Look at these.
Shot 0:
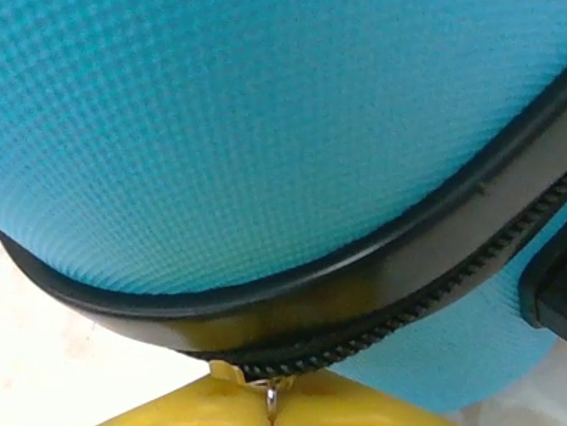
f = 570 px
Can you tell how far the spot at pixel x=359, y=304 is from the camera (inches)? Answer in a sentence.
It's about 2.8 inches away.
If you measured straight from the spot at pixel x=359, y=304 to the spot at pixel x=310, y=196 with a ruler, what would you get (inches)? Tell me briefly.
Estimated: 0.7 inches.
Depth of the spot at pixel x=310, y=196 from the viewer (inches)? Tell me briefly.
2.4 inches, roughly.
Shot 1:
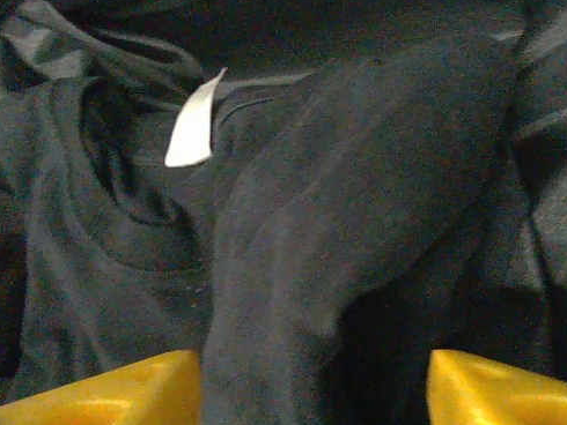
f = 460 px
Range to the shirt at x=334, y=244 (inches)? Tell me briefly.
4.6 inches, roughly.
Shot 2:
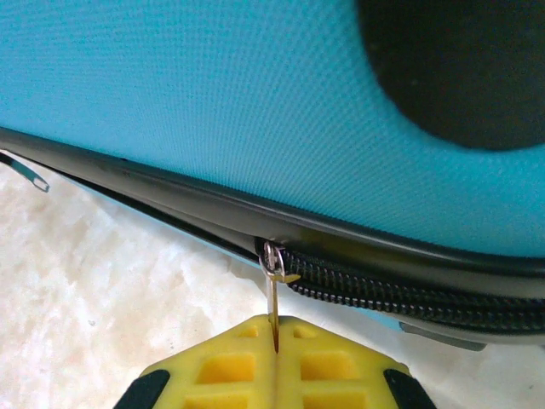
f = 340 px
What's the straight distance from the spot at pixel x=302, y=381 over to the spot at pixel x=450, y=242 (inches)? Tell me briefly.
Approximately 1.5 inches.
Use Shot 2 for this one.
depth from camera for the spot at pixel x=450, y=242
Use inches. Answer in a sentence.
The depth is 2.5 inches.
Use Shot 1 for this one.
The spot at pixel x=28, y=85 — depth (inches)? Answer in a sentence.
It's 10.2 inches away.
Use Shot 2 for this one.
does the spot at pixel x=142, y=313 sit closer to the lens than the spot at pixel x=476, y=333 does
No.
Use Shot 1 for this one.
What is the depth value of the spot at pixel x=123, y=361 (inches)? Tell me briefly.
Estimated at 8.5 inches.
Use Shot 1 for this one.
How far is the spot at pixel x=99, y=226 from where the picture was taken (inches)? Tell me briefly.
About 8.8 inches from the camera.
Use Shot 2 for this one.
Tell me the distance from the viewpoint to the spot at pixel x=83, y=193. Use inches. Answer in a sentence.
It's roughly 12.5 inches from the lens.
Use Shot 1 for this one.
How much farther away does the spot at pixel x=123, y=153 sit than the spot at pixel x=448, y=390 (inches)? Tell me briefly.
6.3 inches more distance.
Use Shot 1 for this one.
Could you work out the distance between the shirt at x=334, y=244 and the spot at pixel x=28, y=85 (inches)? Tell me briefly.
~8.9 inches
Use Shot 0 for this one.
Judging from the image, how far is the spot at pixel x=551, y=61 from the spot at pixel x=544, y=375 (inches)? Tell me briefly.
Best guess: 4.6 inches.
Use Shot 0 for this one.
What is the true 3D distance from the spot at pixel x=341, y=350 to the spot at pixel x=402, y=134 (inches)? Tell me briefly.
About 1.2 inches, straight-line.
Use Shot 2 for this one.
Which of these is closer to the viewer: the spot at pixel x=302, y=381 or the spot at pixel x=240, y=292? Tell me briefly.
the spot at pixel x=302, y=381
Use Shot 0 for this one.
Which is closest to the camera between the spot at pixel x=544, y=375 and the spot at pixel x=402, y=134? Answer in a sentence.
The nearer one is the spot at pixel x=402, y=134.
